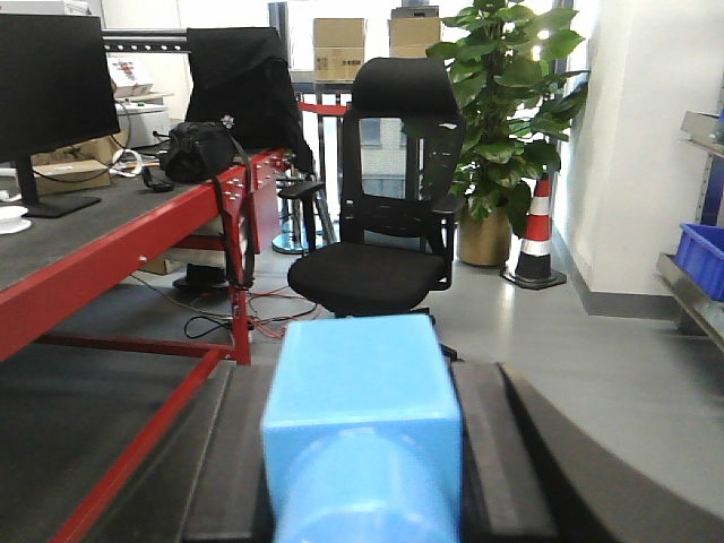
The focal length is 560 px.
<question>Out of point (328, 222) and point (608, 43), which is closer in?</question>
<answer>Point (608, 43)</answer>
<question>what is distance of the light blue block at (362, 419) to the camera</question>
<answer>0.08 metres</answer>
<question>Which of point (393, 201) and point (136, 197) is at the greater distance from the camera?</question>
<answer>Point (393, 201)</answer>
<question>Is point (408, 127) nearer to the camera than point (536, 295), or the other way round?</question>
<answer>Point (408, 127)</answer>
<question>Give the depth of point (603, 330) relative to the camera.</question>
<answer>2.21 metres</answer>
